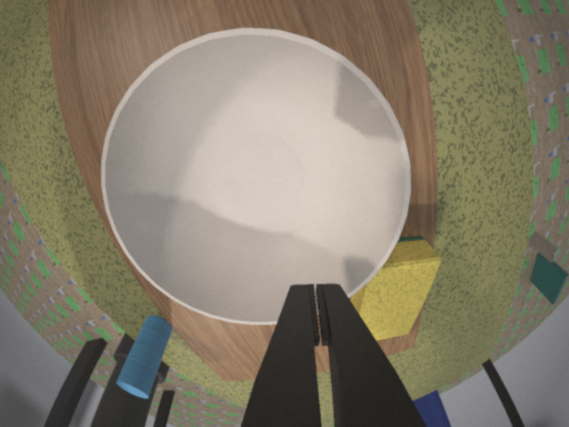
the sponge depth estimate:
15.0 cm.
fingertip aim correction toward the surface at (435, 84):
9.3 cm to the right; 8.8 cm up.
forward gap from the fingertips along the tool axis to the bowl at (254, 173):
7.6 cm.
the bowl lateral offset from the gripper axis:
3.1 cm to the left.
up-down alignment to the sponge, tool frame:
5.4 cm down.
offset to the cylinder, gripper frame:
14.4 cm to the left; 13.4 cm down; 1.9 cm forward.
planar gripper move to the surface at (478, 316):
27.9 cm to the right; 18.4 cm down.
